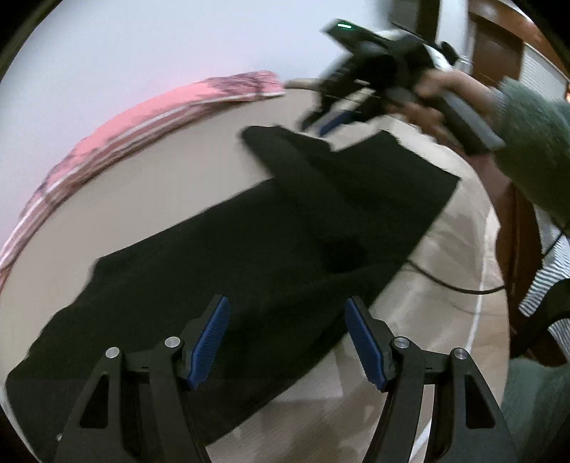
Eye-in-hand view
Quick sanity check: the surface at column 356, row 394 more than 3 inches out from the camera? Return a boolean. true
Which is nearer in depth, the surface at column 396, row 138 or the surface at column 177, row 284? the surface at column 177, row 284
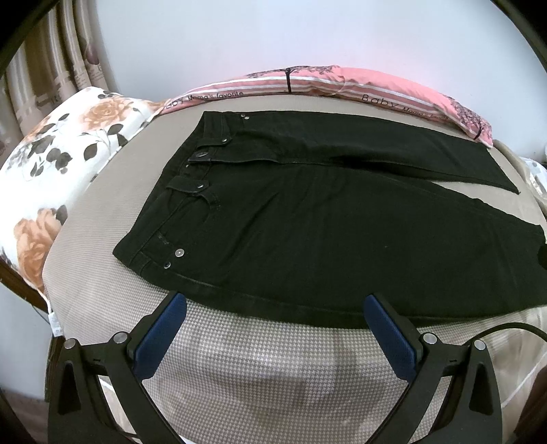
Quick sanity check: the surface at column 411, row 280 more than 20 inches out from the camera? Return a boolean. false
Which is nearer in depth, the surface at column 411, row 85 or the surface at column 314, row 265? the surface at column 314, row 265
